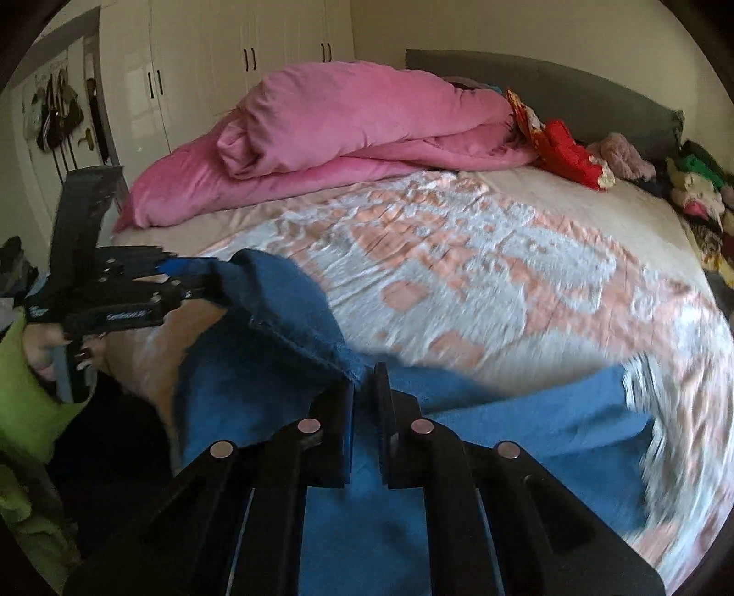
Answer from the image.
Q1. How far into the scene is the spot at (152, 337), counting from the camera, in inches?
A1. 12.1 in

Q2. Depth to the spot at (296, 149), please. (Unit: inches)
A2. 17.4 in

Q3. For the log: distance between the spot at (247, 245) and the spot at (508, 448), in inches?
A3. 18.3 in

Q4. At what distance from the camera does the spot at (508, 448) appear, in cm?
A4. 6.3 cm

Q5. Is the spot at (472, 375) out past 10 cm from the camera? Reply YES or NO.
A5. YES

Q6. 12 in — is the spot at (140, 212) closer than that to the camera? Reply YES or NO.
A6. NO

